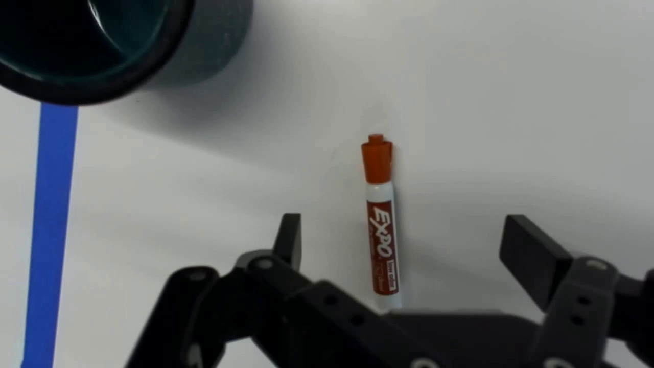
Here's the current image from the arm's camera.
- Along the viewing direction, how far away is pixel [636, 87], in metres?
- 0.212m
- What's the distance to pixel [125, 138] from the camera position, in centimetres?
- 23.7cm
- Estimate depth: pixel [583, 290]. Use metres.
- 0.095m
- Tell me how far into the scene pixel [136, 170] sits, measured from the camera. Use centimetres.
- 24.3cm
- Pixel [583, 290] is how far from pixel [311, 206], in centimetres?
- 16.7cm
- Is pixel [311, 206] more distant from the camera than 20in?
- No
